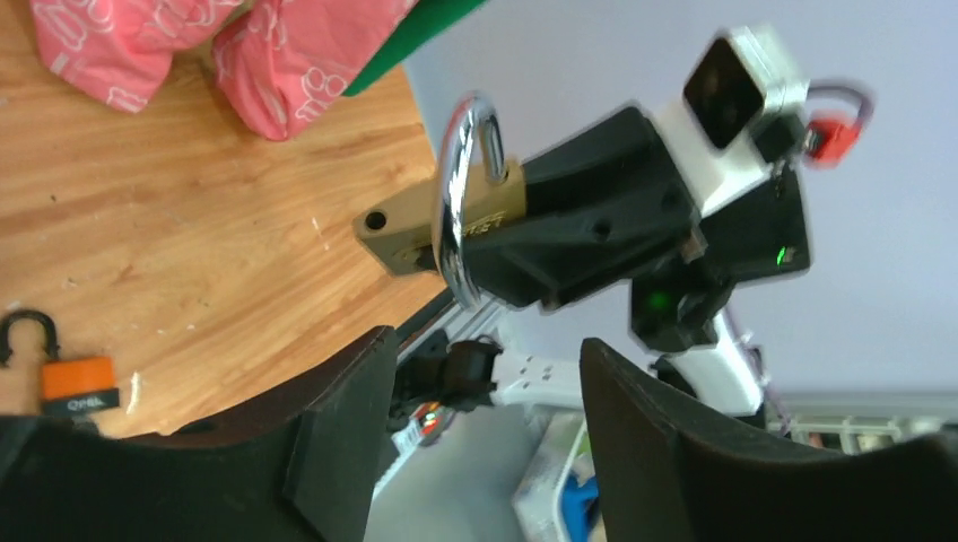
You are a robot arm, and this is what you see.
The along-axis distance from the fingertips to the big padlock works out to 85 millimetres.
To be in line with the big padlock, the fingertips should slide 309 millimetres to the left.
